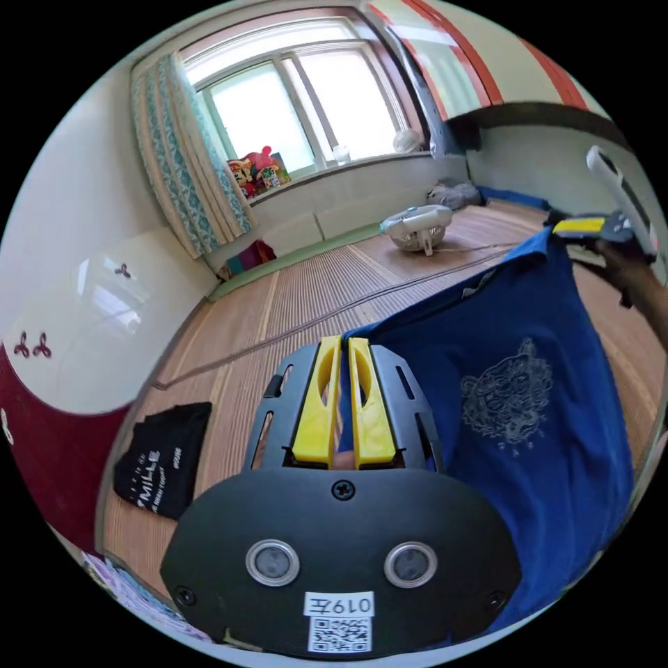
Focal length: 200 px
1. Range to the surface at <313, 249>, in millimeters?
1549 millimeters.
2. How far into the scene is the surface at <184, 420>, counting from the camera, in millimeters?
482 millimeters.
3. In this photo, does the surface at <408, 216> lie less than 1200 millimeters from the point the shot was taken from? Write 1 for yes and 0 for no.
1
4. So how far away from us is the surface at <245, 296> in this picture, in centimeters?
120.6 centimeters.
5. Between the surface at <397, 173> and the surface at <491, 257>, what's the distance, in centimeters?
149.1 centimeters.
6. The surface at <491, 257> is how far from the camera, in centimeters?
63.4 centimeters.
